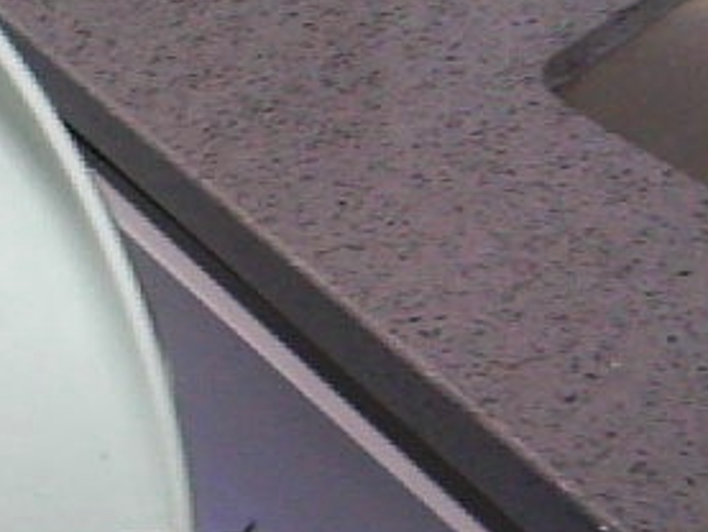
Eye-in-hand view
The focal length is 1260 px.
(1) Estimate how far from the lens pixel (175, 274) is. Reply in plain English.
Solution: I'd estimate 46.0 cm.
(2) Does pixel (448, 338) or pixel (359, 37) sit farther from the camera? Reply in plain English.
Solution: The more distant is pixel (359, 37).
(3) How much distance separates the camera from pixel (111, 234)? Reply in plain English.
Solution: Pixel (111, 234) sits about 15.1 cm away.
(4) How far away from the viewer does pixel (614, 295) sit? Reply in plain English.
Solution: I'd say 36.7 cm.
(5) What distance is pixel (527, 185) from the camera at? Reply in plain English.
Solution: It's 39.3 cm away.
(6) For the log: distance between pixel (111, 234) and pixel (448, 338)? Reply in plain English.
Solution: Close to 21.4 cm.
(7) Along the viewing direction, how far away is pixel (540, 111)? Reply in plain English.
Solution: 41.4 cm, roughly.
